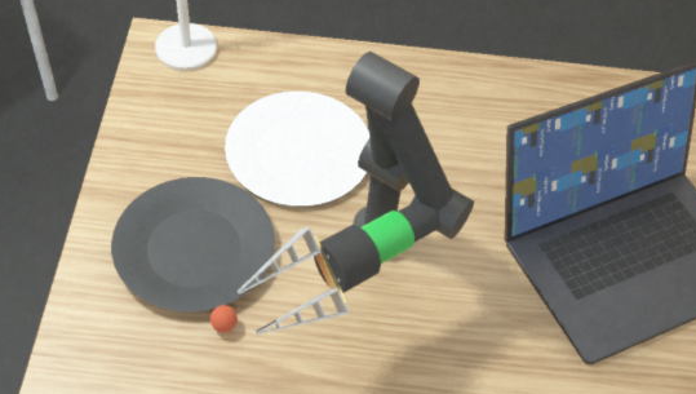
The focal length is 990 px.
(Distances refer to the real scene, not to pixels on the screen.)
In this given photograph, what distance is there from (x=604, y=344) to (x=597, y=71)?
575 mm

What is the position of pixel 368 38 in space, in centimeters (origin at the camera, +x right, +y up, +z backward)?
(5.8, 44.4, -277.6)

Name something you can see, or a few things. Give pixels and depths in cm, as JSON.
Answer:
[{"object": "ball", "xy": [224, 319], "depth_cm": 142.5}, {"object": "plate", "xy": [297, 147], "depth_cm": 166.7}, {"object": "laptop", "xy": [620, 217], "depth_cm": 161.2}]

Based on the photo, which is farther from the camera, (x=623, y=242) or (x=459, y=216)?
(x=623, y=242)

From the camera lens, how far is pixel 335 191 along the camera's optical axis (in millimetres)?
1606

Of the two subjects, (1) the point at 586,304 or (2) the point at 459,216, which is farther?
(1) the point at 586,304

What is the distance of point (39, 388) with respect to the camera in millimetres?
1383

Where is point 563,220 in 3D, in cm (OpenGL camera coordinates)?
(34.8, -3.8, -160.0)

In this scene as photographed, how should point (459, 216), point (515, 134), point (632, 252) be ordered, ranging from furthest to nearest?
point (632, 252) → point (515, 134) → point (459, 216)

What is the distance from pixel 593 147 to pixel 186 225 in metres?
0.648

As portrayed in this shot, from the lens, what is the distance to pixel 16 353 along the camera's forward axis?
213.4 centimetres

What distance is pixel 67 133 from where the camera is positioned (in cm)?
250.6

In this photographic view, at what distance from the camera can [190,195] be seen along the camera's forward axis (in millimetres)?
1584

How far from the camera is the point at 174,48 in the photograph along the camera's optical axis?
1772 mm

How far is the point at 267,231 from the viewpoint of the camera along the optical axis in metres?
1.542

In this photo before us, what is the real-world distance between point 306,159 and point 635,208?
548mm

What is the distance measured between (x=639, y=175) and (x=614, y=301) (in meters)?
0.235

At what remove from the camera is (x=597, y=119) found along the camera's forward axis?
151.2 centimetres
